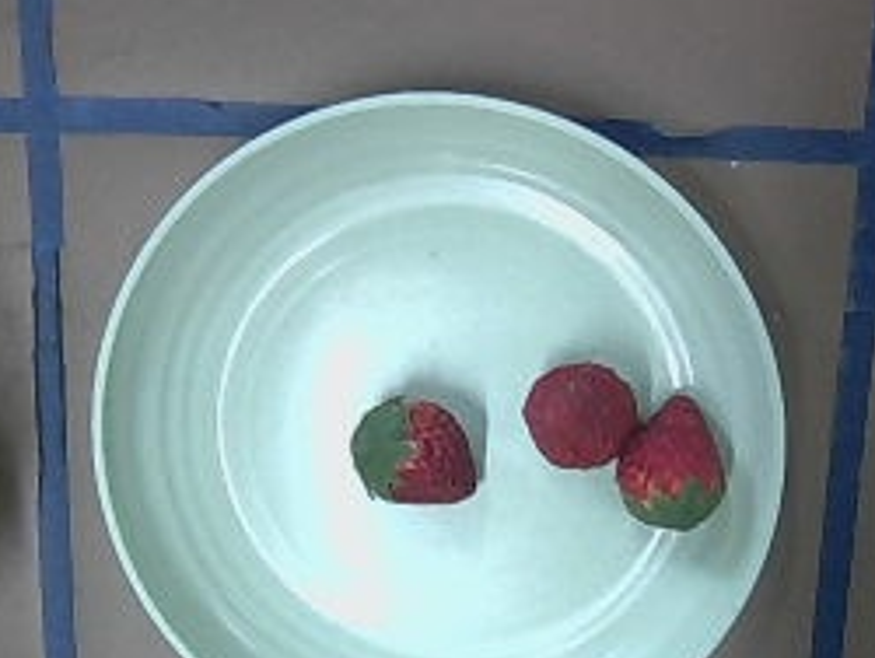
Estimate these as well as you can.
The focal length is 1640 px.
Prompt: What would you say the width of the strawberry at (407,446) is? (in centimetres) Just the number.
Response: 3.3

